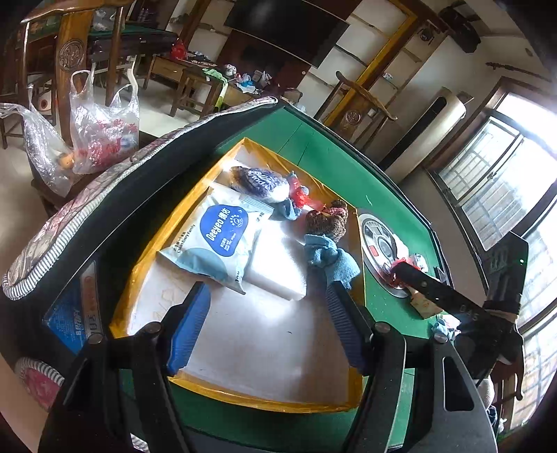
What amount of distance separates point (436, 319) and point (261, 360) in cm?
49.4

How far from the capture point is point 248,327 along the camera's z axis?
18.7 centimetres

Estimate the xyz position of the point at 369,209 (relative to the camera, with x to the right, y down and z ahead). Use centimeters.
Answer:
(25.6, -4.9, 49.6)

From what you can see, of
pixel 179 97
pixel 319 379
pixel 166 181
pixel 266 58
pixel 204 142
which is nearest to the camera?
pixel 319 379

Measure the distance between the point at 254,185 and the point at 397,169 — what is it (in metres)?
2.213

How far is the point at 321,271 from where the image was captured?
0.274 m

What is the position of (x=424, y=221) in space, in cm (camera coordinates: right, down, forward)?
(67.7, -3.3, 75.0)

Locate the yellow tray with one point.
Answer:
[146,244]

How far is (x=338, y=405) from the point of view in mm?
150

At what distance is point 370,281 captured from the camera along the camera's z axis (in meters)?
0.329

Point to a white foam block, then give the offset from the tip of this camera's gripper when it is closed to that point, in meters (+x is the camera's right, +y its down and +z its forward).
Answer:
(279, 265), offset (0.013, 0.005, 0.104)

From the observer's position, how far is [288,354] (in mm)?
188

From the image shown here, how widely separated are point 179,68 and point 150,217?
8.391 ft

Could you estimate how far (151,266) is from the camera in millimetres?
167

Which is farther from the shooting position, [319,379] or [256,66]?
[256,66]

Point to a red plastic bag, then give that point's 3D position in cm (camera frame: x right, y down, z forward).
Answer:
[298,193], at (4.3, -5.0, 29.8)

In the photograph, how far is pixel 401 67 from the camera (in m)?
1.423

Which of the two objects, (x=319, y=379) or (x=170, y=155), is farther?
(x=170, y=155)

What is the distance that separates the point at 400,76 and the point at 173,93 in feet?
8.033

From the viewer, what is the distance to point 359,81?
1754mm

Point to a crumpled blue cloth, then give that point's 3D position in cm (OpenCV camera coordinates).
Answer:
[331,258], at (7.6, 3.4, 24.7)
